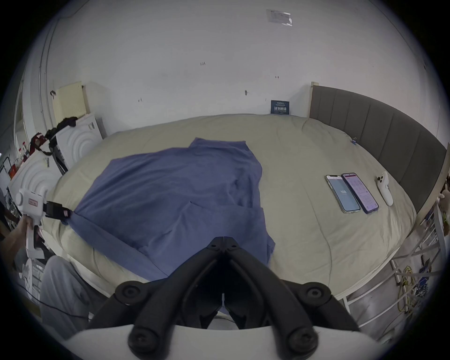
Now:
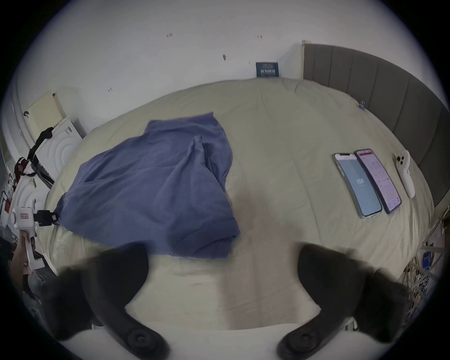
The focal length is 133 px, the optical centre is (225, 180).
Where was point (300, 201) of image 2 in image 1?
[304, 199]
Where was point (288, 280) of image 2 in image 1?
[301, 240]
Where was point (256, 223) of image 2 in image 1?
[279, 208]
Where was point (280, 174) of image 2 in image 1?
[291, 184]
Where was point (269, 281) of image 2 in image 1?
[290, 240]
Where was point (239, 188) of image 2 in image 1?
[268, 189]
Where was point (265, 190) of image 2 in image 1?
[283, 192]
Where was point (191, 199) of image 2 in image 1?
[240, 192]
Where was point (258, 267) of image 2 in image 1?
[283, 231]
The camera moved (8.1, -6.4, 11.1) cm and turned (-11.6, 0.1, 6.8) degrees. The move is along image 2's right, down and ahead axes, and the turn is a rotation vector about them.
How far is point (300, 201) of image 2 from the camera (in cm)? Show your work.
Same point in image 1: (304, 199)
Lens distortion: too large to triangulate
Depth by eye: about 16.9 cm
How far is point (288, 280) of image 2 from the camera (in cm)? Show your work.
Same point in image 1: (301, 240)
Lens distortion: too large to triangulate
Depth by eye: about 11.3 cm
